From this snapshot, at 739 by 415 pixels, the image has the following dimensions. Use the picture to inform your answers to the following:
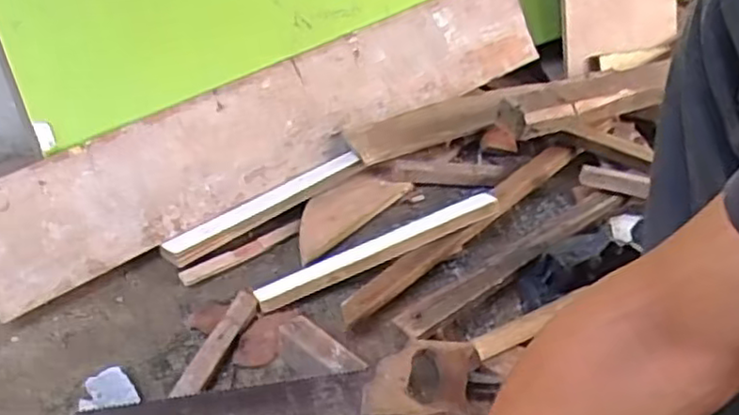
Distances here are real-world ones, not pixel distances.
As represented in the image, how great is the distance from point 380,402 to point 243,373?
195mm

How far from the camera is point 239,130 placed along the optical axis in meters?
0.982

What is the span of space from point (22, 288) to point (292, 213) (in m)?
0.396

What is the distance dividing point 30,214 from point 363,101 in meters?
0.559

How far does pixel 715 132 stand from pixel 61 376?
2.302ft

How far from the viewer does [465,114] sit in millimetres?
1181

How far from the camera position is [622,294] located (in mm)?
375

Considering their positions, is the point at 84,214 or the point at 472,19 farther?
the point at 472,19

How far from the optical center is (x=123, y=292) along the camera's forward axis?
0.879m

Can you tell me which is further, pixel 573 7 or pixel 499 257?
pixel 573 7

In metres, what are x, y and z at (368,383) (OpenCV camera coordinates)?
(-0.004, 0.186, 0.715)

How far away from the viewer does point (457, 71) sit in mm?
1237

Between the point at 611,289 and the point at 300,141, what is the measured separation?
732mm

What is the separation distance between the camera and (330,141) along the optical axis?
108.9 centimetres

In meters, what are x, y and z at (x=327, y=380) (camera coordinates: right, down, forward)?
(-0.046, 0.184, 0.710)

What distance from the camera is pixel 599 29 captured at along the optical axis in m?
1.392

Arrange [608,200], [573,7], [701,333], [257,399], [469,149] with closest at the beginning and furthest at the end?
[701,333] → [257,399] → [608,200] → [469,149] → [573,7]

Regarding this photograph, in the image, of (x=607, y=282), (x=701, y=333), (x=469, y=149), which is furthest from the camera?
(x=469, y=149)

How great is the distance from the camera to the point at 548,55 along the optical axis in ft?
4.587

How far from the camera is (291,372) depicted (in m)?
0.805

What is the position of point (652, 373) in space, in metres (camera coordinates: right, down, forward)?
(0.139, 0.084, 0.367)

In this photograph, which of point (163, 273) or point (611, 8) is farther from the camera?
point (611, 8)

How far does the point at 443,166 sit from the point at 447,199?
0.179 feet
